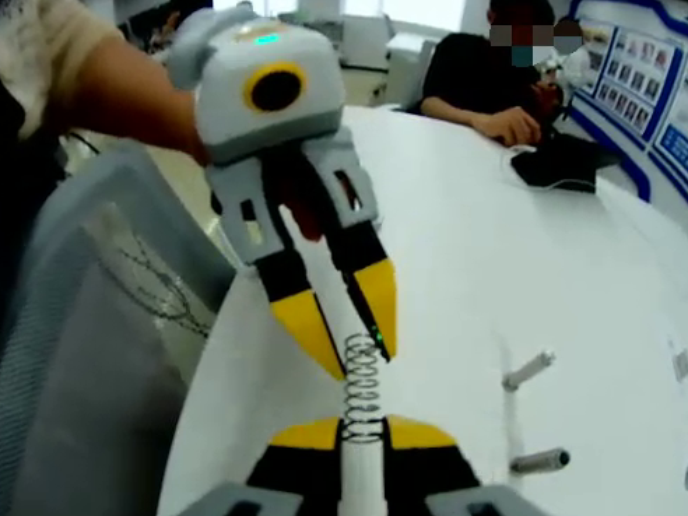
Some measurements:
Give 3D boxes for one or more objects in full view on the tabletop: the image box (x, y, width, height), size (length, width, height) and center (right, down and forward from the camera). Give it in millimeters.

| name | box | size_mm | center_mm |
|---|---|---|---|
| silver metal rod | [510, 447, 61, 28] | [16, 11, 57] | [130, 139, 132] |
| silver metal rod | [502, 351, 53, 41] | [14, 8, 59] | [136, 85, 178] |

